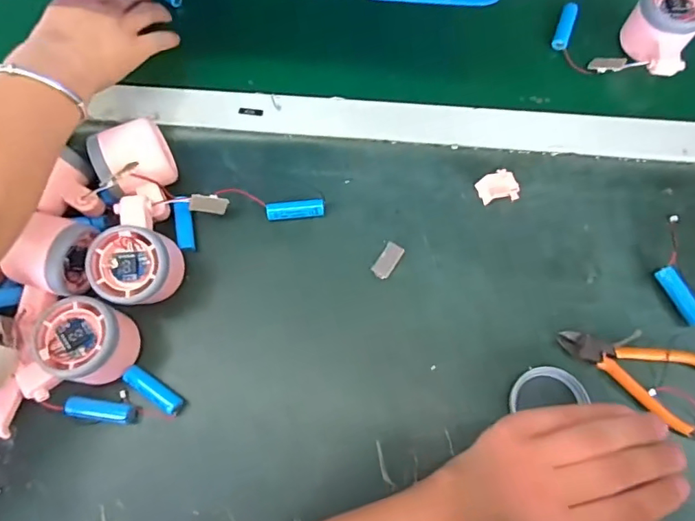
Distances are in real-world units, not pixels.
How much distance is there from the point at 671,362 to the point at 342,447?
0.261 metres

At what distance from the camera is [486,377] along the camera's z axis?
0.388 meters

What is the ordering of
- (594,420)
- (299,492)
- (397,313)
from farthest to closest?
(397,313) > (299,492) > (594,420)

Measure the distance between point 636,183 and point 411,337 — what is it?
242 millimetres

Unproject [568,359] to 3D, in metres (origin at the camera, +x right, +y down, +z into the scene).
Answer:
(0.172, 0.077, 0.385)

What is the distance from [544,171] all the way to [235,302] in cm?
29.5

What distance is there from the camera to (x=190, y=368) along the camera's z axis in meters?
0.398

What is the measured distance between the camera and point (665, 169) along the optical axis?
44.5 centimetres

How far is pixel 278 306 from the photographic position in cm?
41.0

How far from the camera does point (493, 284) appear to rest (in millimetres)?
416

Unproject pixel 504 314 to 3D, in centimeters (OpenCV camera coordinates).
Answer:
(12.9, 4.4, 40.7)

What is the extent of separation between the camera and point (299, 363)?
0.396 m

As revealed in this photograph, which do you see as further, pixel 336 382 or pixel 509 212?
pixel 509 212

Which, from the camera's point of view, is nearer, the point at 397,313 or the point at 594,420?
the point at 594,420

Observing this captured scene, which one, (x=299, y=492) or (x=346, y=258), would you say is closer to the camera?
(x=299, y=492)

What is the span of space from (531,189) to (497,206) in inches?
1.48

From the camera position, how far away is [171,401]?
37.9 centimetres

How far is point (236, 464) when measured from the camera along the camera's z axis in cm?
37.6

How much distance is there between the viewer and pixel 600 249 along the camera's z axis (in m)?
0.426

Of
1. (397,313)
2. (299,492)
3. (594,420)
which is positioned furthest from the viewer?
(397,313)

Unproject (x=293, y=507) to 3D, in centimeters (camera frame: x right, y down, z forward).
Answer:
(-3.9, 17.9, 36.1)

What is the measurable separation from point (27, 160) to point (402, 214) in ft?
0.919

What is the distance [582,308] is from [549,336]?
1.51 inches
